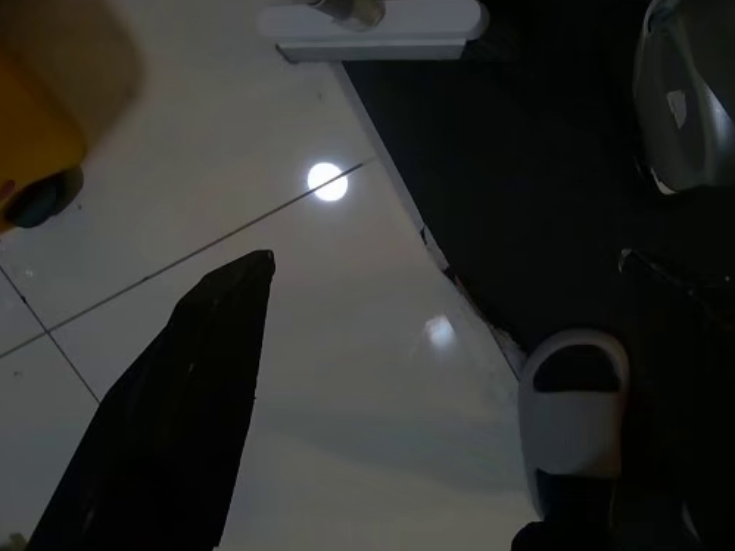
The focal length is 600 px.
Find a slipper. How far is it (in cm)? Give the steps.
Position in the image: (575, 377)
Opposite edges: (573, 330), (573, 475)
Size in pixels = 475 - 330 = 145 px
Physical size ≈ 13.5 cm
Depth = focal length * physical size / size in pixels = 600 * 13.5 / 145 = 55.9 cm
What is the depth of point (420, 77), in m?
0.585
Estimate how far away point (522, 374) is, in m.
0.635
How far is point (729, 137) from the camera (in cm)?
19.2
